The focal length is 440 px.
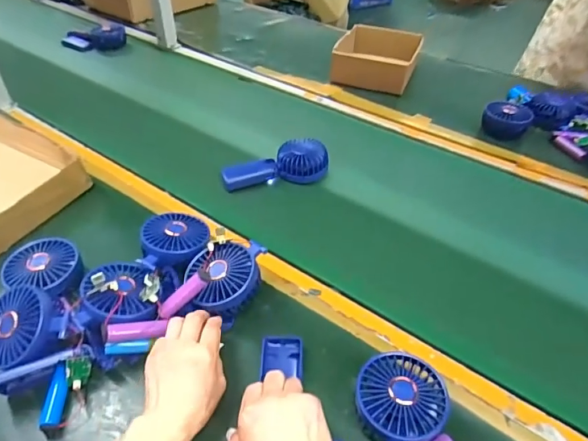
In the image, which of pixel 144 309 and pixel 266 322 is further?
pixel 266 322

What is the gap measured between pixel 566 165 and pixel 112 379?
33.94 inches

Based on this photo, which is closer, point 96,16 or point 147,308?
point 147,308

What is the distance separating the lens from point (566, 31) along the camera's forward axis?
1114 mm

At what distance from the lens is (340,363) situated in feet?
1.615

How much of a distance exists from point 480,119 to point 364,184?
11.10 inches

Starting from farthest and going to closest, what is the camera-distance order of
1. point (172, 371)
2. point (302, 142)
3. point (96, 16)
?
point (96, 16)
point (302, 142)
point (172, 371)

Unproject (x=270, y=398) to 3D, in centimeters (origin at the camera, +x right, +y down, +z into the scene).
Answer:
(-2.1, 15.6, 38.5)

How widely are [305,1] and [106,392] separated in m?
2.053

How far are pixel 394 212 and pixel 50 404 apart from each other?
681 millimetres

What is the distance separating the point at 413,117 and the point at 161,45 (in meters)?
0.733

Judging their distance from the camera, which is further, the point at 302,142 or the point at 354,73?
the point at 354,73

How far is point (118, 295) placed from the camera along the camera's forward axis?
491mm

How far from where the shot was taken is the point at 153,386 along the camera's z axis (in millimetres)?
409

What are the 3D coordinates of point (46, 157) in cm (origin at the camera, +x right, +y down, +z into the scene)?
(-41.4, -10.5, 73.4)

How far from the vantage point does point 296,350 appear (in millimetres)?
486

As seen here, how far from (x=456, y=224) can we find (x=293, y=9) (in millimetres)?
1601

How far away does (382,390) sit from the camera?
1.390 ft

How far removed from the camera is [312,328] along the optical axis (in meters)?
0.534

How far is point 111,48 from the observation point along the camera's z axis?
3.981 ft

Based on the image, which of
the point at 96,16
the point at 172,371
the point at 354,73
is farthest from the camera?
the point at 96,16

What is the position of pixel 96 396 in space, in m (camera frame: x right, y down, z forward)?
(-0.208, 0.186, 0.463)

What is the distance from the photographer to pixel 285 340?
499mm
